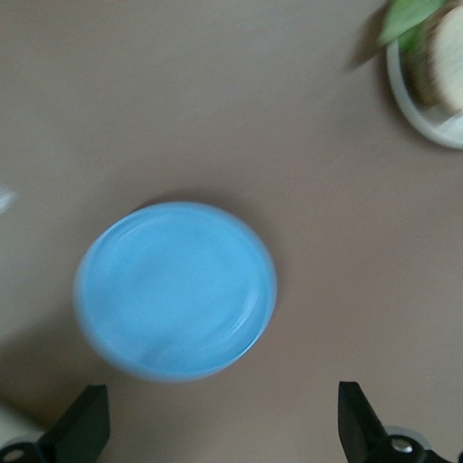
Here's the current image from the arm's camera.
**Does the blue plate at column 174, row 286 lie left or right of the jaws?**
Left

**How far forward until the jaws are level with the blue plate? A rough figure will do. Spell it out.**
Twenty-six centimetres

